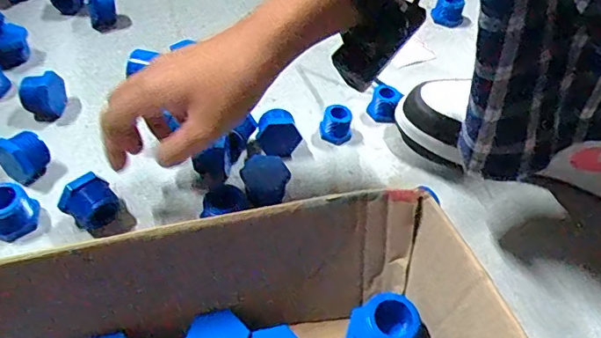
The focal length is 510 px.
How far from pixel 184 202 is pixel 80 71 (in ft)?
0.677

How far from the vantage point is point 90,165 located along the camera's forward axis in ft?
1.413

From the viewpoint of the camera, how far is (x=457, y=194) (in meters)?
0.434

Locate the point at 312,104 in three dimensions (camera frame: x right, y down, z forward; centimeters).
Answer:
(1.2, -6.5, 52.0)

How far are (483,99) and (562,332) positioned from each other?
184 millimetres

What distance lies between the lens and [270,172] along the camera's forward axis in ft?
1.351

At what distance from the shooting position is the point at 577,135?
14.40 inches

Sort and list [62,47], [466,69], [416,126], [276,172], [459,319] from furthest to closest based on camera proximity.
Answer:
[466,69]
[62,47]
[416,126]
[276,172]
[459,319]

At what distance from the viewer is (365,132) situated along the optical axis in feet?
1.602

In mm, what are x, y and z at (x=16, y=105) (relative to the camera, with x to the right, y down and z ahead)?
(-252, -56, 456)

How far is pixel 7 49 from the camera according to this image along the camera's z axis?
1.615 ft

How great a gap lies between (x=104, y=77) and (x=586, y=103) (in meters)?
0.426

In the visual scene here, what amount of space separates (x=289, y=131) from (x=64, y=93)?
0.688 ft

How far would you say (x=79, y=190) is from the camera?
367 mm

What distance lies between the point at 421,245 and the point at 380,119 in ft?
0.731

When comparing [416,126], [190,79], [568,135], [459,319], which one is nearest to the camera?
[459,319]

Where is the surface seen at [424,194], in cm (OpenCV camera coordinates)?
(7.1, 1.4, 29.3)

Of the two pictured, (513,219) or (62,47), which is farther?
(62,47)

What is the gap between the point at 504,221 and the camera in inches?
16.82

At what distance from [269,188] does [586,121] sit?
0.236 meters

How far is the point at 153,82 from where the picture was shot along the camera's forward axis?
1.092ft

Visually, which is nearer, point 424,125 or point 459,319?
point 459,319

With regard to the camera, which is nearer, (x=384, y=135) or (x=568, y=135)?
(x=568, y=135)
